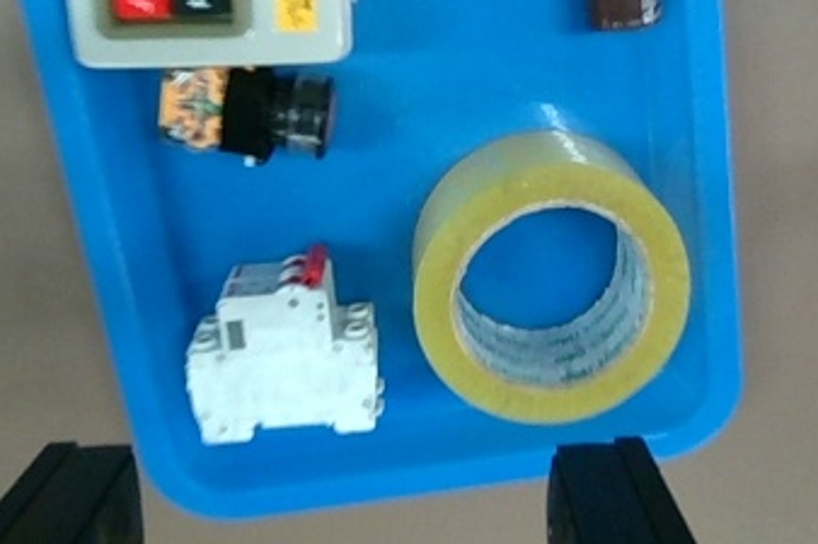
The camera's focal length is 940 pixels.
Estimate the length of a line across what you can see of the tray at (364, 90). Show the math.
True span ≈ 26.4 cm
Opposite edges: (57, 137), (724, 36)
Apparent span = √((724 − 57)² + (137 − 36)²) = 675 px
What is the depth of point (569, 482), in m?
0.13
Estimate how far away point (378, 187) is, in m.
0.41
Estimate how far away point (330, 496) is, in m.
0.42
